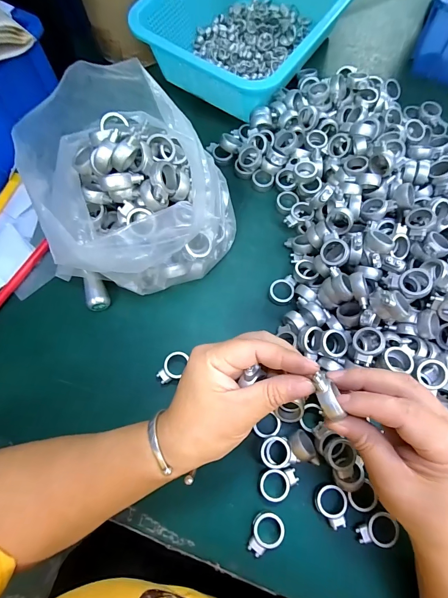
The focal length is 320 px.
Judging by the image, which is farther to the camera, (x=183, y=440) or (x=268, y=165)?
(x=268, y=165)

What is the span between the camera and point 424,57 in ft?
1.37

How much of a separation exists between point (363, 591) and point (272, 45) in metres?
0.60

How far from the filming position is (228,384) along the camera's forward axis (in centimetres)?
20.7

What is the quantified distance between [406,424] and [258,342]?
9.9 centimetres

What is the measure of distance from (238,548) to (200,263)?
0.822 feet

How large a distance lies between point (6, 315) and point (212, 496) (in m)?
0.27

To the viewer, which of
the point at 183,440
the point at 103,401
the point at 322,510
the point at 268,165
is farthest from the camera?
the point at 268,165

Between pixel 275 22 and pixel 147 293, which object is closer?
pixel 147 293

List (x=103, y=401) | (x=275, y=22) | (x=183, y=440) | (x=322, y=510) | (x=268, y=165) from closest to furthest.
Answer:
(x=183, y=440), (x=322, y=510), (x=103, y=401), (x=268, y=165), (x=275, y=22)

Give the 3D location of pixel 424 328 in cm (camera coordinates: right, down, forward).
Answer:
(17.7, 2.6, 27.1)

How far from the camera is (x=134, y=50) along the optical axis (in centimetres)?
43.0

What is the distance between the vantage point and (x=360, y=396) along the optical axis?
194 mm

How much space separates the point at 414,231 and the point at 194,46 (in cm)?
36.9

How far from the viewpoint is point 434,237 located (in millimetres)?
304

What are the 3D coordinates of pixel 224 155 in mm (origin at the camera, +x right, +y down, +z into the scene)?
(2, -170, 394)

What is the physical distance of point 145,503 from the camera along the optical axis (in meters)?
0.27

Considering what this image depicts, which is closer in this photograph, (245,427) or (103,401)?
(245,427)

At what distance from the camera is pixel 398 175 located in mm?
327

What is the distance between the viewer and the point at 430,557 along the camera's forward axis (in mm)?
191

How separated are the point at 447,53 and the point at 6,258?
56.9cm

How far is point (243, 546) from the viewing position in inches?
9.92

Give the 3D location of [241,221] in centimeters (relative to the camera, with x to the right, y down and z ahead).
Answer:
(2.1, -8.8, 37.1)
